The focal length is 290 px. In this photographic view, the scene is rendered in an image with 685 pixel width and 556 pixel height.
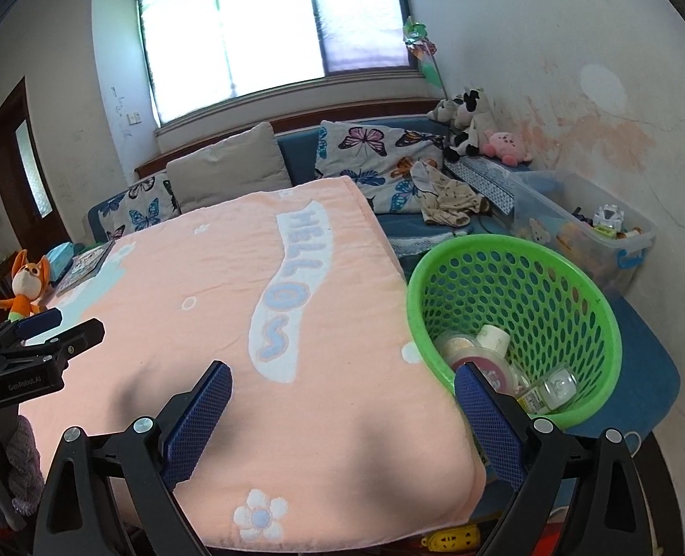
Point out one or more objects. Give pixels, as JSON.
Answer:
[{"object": "small clear bottle", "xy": [552, 387]}, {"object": "red-labelled round container", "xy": [484, 366]}]

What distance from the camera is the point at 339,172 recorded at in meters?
1.245

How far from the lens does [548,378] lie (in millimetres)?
254

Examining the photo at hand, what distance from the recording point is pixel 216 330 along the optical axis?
314mm

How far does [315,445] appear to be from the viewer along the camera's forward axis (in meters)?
0.194

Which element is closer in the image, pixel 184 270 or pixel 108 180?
pixel 184 270

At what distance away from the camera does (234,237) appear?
50.3 centimetres

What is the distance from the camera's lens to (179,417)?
7.0cm

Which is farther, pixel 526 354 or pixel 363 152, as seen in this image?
pixel 363 152

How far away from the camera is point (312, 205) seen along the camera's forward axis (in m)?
0.563

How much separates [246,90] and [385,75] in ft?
3.355

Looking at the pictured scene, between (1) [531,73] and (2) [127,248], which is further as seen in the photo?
(1) [531,73]

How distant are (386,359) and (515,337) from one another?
29.9 centimetres

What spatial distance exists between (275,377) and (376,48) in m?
2.284

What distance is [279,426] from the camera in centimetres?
21.0

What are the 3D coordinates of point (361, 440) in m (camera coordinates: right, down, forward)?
(0.015, 0.122, 0.193)

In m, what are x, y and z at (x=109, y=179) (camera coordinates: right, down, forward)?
(-1.489, -0.642, 1.322)

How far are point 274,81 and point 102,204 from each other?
144.7 centimetres
